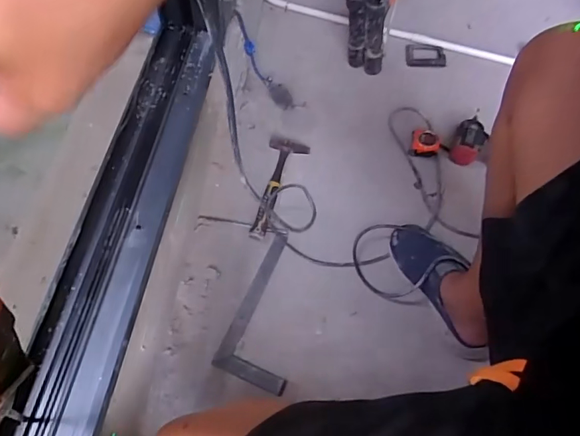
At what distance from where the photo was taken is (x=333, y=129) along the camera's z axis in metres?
1.039

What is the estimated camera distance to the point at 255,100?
104.8 cm

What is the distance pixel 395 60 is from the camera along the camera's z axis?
3.695ft

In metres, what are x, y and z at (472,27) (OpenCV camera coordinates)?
(0.494, -0.514, 1.202)

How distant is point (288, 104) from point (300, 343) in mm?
547

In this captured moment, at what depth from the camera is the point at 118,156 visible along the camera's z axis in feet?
2.263

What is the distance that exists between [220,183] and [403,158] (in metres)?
0.417

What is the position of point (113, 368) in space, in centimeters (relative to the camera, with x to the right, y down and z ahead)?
(-22.0, 18.8, 55.6)

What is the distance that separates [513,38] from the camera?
47.72 inches

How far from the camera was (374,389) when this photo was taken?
0.787 m

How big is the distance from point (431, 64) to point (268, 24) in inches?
17.42

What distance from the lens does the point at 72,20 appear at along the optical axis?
15.3cm

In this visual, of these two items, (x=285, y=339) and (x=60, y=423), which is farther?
(x=285, y=339)

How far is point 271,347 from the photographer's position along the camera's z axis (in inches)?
32.43

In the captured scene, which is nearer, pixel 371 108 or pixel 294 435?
pixel 294 435

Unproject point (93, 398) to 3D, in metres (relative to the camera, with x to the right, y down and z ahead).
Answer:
(-0.237, 0.217, 0.535)

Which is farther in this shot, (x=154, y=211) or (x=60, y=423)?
(x=154, y=211)

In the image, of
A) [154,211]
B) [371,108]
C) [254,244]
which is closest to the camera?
[154,211]

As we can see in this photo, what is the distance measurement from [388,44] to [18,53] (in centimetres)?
109.6

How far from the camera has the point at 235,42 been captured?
954 millimetres

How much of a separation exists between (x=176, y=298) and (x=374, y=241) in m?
0.413

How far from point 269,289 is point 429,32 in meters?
0.800

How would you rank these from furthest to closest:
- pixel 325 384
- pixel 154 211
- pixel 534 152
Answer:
pixel 325 384 > pixel 154 211 > pixel 534 152
